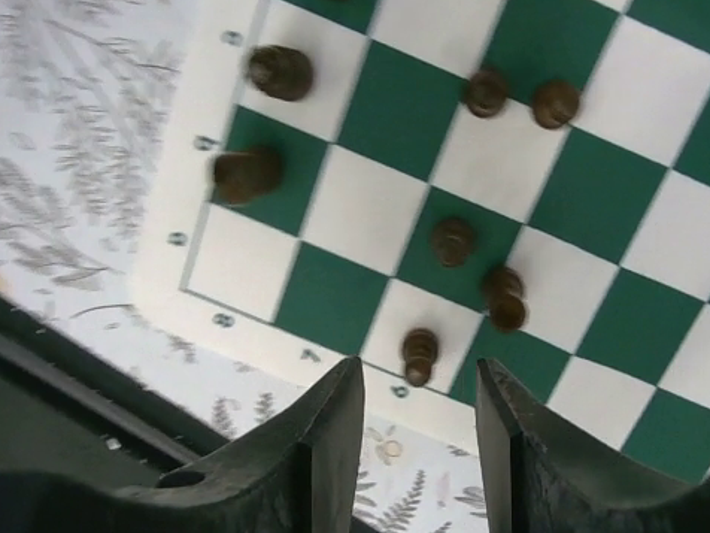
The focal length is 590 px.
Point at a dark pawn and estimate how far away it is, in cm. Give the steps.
Location: (278, 70)
Opposite edges: (280, 47), (280, 97)
Size in the image = 97 − 47 = 50 px
Physical size ≈ 1.5 cm
Depth = focal length × physical size / size in the image = 590 × 1.5 / 50 = 17.7 cm
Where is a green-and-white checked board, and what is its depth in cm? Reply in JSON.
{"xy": [692, 233], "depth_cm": 20.7}
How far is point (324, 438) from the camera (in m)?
0.10
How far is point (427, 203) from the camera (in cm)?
21.0
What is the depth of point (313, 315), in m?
0.23
